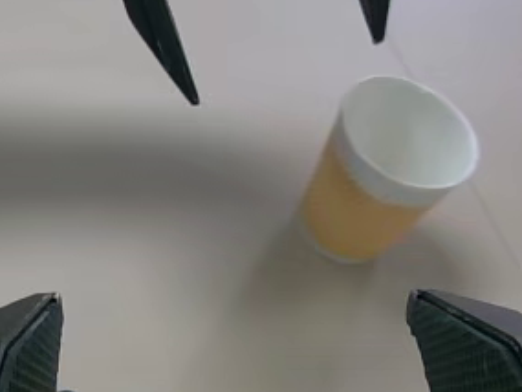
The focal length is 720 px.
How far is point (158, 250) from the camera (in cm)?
39.2
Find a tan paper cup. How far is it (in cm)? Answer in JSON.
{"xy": [402, 147], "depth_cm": 39.5}
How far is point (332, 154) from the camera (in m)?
0.365
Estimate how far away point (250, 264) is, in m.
0.400
